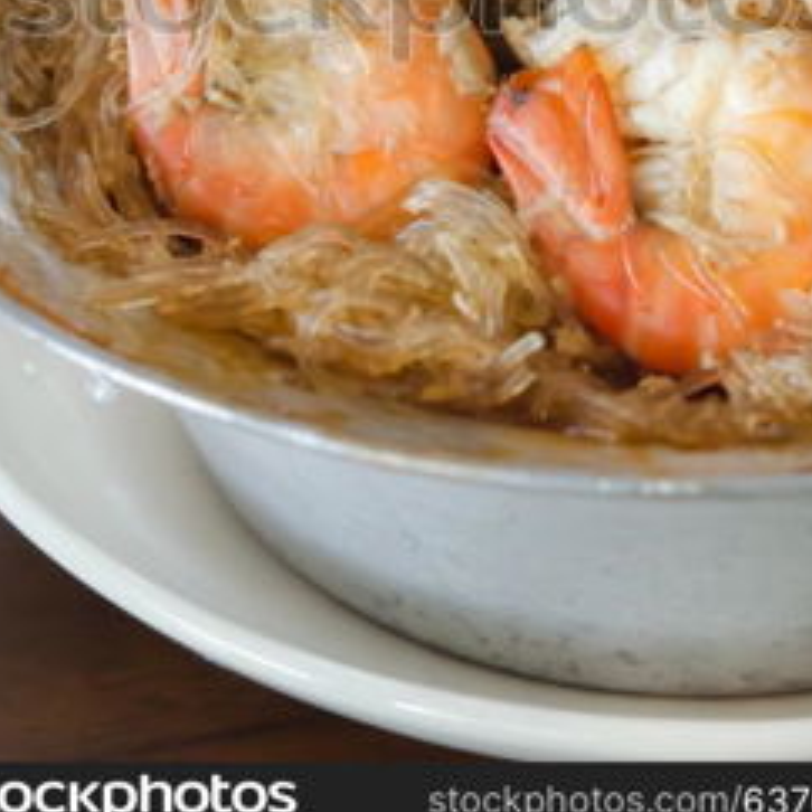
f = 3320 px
**Compute the depth of the prawn tail seen at (562, 152) in camera coordinates. [millimetres] Number only.**
513

**how wide the prawn tail seen at (562, 152) is, in millimetres? Number only.**
19

